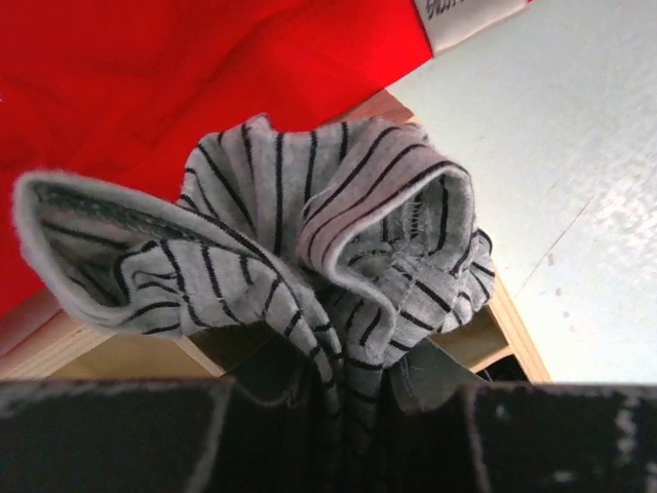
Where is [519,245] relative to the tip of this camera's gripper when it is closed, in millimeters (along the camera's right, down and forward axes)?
(70, -19, 28)

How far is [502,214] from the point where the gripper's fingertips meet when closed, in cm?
7.0

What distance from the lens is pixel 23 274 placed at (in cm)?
12.5

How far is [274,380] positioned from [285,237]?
1.08 inches

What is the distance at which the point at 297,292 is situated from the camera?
0.285ft

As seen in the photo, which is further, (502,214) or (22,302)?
(502,214)

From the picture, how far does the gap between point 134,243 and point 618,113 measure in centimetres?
16.5

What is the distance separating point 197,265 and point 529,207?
13.4 cm

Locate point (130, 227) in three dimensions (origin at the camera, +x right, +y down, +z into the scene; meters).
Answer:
(-0.036, -0.003, 0.084)

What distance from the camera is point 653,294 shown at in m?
0.199

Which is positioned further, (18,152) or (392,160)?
(18,152)

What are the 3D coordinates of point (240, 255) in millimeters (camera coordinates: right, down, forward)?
(-17, 2, 87)

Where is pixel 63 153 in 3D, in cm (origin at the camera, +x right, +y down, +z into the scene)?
(-7.9, -2.8, 13.7)

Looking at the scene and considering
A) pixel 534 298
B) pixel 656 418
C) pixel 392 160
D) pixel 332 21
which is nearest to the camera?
pixel 656 418

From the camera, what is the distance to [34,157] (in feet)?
0.449

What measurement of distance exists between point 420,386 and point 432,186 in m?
0.038

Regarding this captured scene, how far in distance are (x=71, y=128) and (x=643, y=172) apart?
20.4 centimetres

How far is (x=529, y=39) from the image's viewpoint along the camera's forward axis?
13.8 cm

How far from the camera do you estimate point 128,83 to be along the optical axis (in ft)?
0.422

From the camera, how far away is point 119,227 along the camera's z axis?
3.31 inches

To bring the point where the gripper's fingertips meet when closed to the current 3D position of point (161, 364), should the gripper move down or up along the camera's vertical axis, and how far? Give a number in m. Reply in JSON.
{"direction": "down", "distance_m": 0.027}

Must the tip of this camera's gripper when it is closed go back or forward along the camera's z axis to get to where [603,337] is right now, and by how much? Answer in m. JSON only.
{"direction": "forward", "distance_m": 0.060}

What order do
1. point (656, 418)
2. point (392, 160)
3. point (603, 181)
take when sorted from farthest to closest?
point (603, 181), point (392, 160), point (656, 418)

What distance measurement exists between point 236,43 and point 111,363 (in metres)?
0.130

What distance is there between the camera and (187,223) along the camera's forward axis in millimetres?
84

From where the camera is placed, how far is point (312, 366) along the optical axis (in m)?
0.085

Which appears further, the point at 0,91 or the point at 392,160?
the point at 0,91
